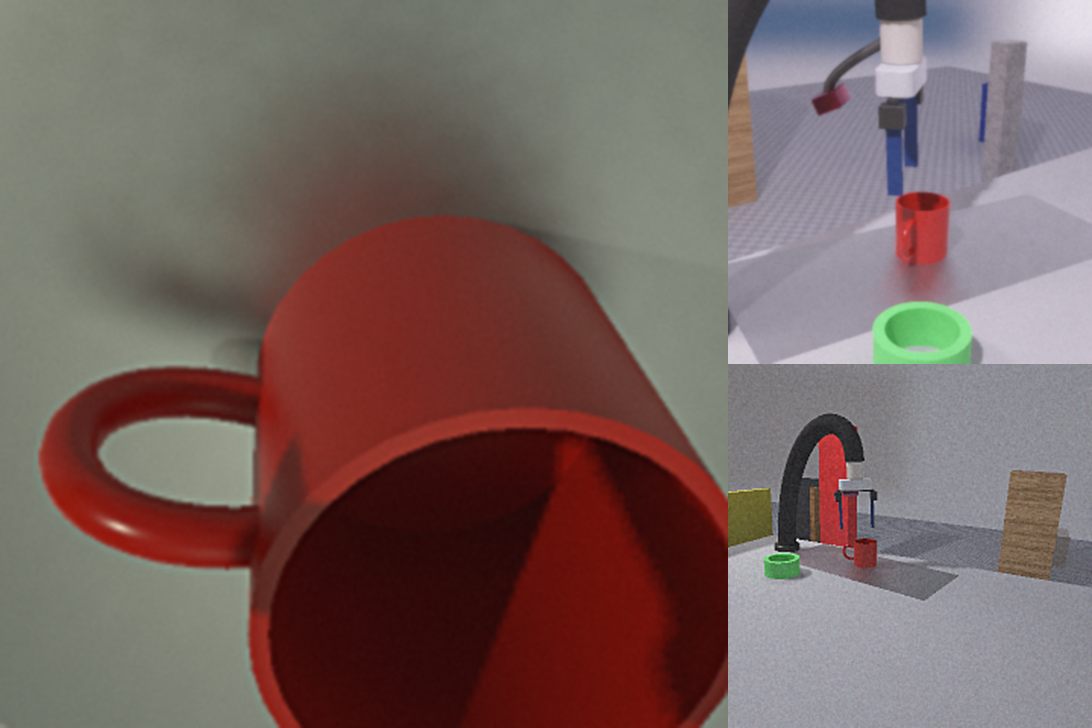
1. More than 0.2 m between the camera and the mug @ x=452, y=557?
yes
2. When you look at this photo, can you tell me which of the two, pixel x=149, y=125 or pixel x=72, y=506, is positioned farther away from the camera that took it?
pixel x=149, y=125
3. Please verify whether the lens is less than 0.11 m from pixel x=123, y=82.
no
